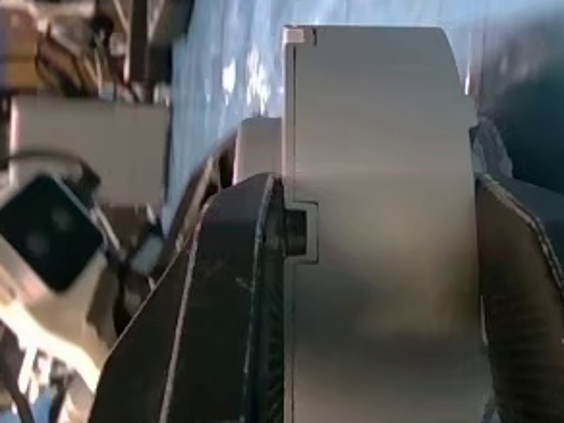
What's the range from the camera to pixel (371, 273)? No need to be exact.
10cm
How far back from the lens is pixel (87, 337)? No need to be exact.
28cm
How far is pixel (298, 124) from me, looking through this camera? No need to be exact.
10cm
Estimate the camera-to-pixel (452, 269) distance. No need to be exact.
9cm
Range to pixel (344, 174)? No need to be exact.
9cm
